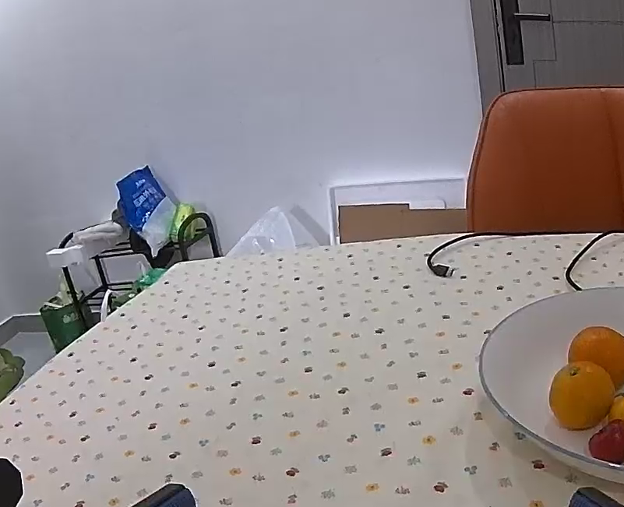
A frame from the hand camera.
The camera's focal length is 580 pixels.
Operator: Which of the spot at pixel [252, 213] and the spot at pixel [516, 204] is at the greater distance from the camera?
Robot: The spot at pixel [252, 213].
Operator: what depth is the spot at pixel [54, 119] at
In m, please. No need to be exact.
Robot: 2.3m.
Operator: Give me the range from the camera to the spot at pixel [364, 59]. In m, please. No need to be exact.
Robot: 1.8m.
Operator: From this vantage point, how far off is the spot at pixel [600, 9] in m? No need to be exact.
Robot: 1.5m.
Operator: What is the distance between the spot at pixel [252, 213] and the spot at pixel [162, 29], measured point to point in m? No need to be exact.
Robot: 0.8m.
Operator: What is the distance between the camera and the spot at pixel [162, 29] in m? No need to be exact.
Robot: 2.0m.
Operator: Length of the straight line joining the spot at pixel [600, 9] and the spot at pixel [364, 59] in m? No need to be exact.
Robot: 0.8m.
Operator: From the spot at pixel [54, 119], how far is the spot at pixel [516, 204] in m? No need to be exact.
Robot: 2.2m.
